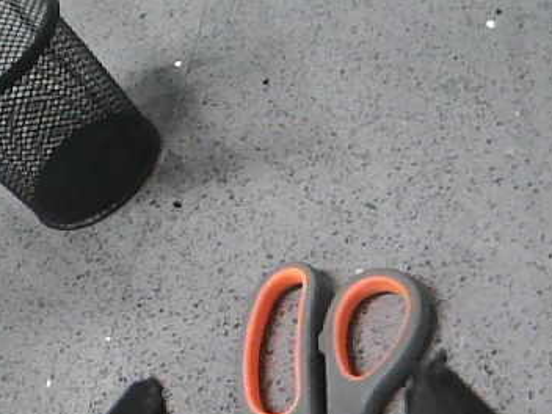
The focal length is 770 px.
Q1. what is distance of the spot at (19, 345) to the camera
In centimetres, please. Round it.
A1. 37 centimetres

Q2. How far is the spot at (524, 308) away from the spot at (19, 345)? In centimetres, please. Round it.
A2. 24 centimetres

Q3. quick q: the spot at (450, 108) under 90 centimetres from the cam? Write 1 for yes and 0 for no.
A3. 1

